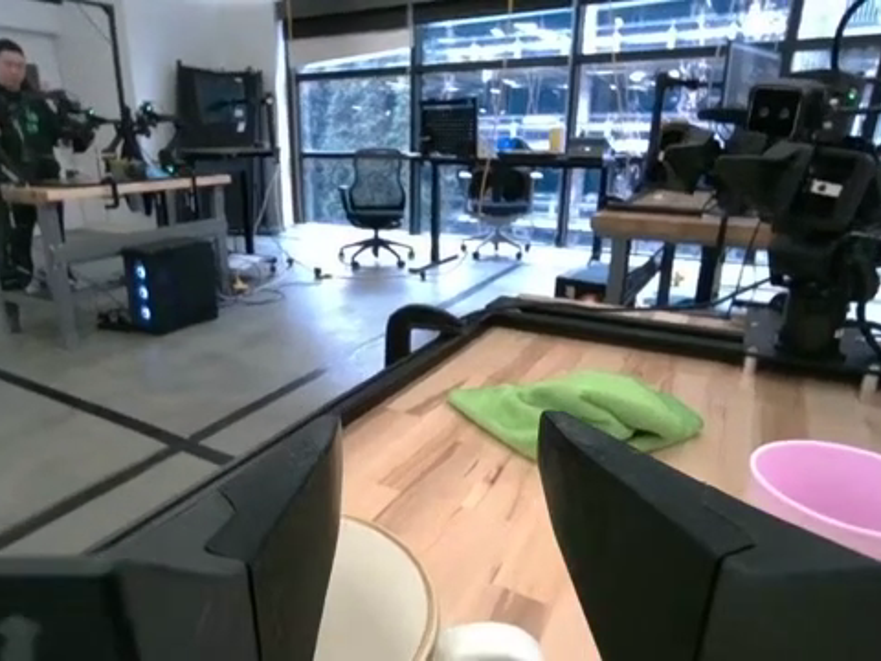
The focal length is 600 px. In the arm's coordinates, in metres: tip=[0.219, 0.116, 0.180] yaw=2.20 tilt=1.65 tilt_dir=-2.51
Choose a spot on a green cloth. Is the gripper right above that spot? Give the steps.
Green cloth: pixel (643, 415)
Going straight down, the gripper lands: below the picture
Gap right in the picture ≈ 0.199 m
Gap up in the picture ≈ 0.340 m
Picture right, in the arm's axes = (cos(yaw), sin(yaw)) = (cos(2.20), sin(2.20)) = (-0.589, 0.808)
Picture up, in the arm's axes = (-sin(yaw), cos(yaw)) = (-0.808, -0.589)
Move = gap right × picture right + gap up × picture up = 0.199 × (-0.589, 0.808) + 0.340 × (-0.808, -0.589) = (-0.392, -0.039) m
Goal = tip + move = (0.219, 0.116) + (-0.392, -0.039) = (-0.173, 0.077) m
Length of the move = √((-0.392)² + (-0.039)²) = 0.394 m
Lined up (within 0.02 m)? 0.394 ≥ 0.02, so no
